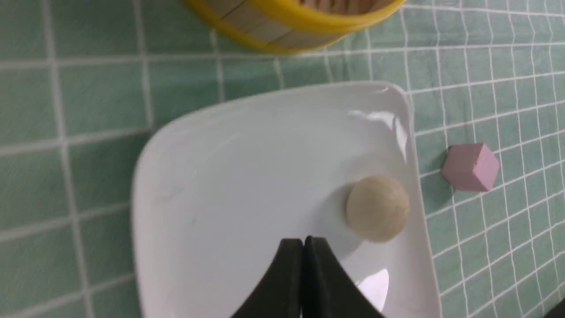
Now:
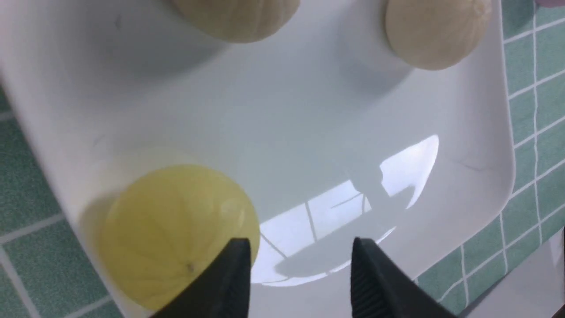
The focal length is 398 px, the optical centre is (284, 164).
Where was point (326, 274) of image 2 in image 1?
out of view
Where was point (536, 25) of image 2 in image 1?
[454, 202]
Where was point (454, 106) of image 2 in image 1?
[396, 262]
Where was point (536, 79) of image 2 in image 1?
[459, 240]
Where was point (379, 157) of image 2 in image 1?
hidden
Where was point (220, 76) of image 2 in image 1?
[243, 246]
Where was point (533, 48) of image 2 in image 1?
[454, 218]
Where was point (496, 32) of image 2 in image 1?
[421, 214]
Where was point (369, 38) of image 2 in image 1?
[336, 219]
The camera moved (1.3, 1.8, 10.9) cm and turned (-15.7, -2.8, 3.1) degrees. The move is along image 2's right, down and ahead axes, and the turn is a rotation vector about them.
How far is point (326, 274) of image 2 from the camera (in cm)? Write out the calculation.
Match in image 1: out of view, so can't triangulate
Depth ≈ 21.8 cm
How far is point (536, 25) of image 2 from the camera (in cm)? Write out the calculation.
Match in image 1: (454, 202)
Lens distortion: small
Corrected for the turn = (454, 202) rotated by (15.7, 2.8, -3.1) degrees = (479, 81)
Shift in x = 479 - 536 = -57 px
Pixels from centre = 479 - 284 = 195 px
Depth = (focal length · move right - pixels from centre · move ahead) / shift = (398 · 1.3 - 195 · 10.9) / (-57) = (517.4 - 2125.5) / (-57) = -1608.1 / (-57) = 28.2 cm
